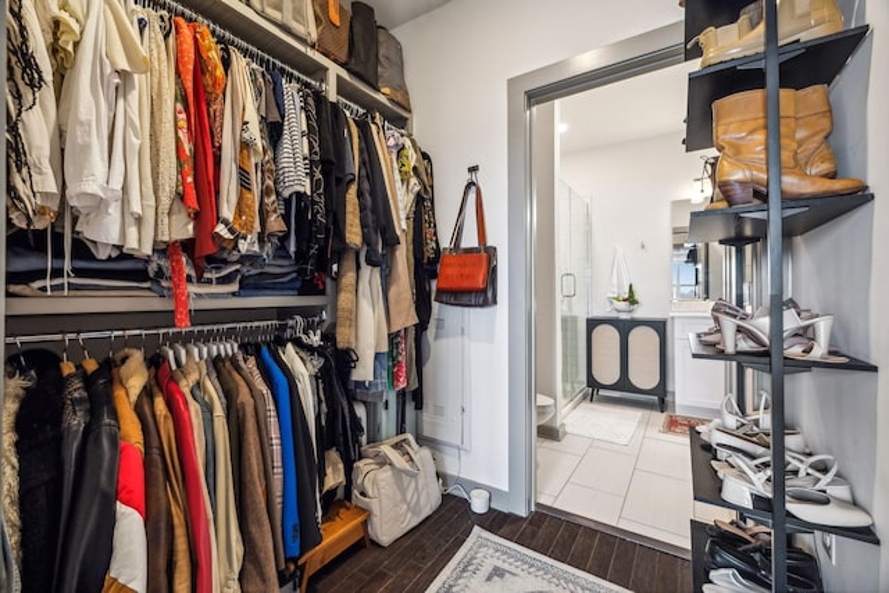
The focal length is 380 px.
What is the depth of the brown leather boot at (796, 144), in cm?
85.8
